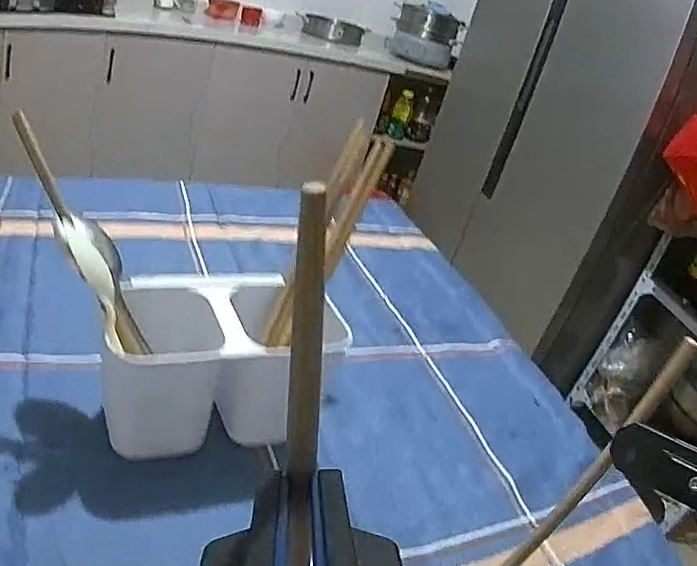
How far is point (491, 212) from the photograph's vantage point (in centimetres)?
190.3

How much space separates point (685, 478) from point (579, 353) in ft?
5.935

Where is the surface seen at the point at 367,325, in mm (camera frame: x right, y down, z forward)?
(18, 41, 561)

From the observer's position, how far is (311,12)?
263.9 cm

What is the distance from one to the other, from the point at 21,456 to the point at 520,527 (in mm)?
353

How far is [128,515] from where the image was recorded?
310 millimetres

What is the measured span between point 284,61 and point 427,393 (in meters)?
1.988

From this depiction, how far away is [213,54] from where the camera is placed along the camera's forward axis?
81.62 inches

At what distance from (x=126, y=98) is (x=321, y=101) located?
79.7 cm

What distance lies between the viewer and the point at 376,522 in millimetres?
363

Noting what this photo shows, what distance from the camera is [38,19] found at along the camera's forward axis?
1.720m

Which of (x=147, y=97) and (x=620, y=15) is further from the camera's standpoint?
(x=147, y=97)

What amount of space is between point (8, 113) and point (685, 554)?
109.93 inches

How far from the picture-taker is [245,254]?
60.9cm

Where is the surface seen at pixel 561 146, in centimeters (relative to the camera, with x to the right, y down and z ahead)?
(63.4, -41.1, 162.2)

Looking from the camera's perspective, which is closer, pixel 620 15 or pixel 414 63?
pixel 620 15

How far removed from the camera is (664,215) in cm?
148.3

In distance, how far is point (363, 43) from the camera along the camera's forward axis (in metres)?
2.643

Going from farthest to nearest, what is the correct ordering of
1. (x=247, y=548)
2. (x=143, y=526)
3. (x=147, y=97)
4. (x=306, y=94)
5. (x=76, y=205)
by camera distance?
1. (x=306, y=94)
2. (x=147, y=97)
3. (x=76, y=205)
4. (x=143, y=526)
5. (x=247, y=548)

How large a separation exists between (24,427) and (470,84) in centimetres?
194.9

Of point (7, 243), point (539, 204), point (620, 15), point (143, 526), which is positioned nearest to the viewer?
point (143, 526)

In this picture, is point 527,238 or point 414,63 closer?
point 527,238

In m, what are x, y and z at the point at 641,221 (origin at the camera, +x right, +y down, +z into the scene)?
(0.860, -0.194, 1.556)
